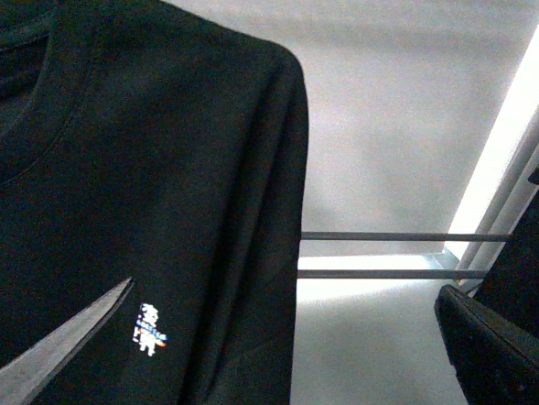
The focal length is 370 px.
sideways offset the black T-shirt located at <145, 124> vs gripper
Left: 2.6 inches
Tell me the distance from the viewpoint to the black T-shirt located at <145, 124>.
~7.7 inches
